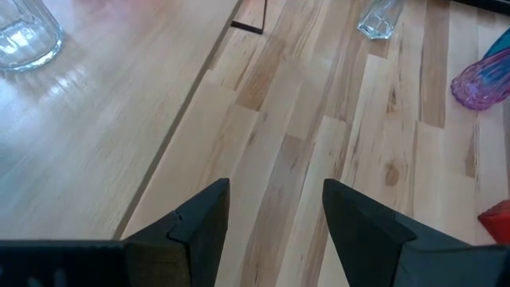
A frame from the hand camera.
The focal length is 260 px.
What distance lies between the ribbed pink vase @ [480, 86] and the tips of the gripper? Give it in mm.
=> 430mm
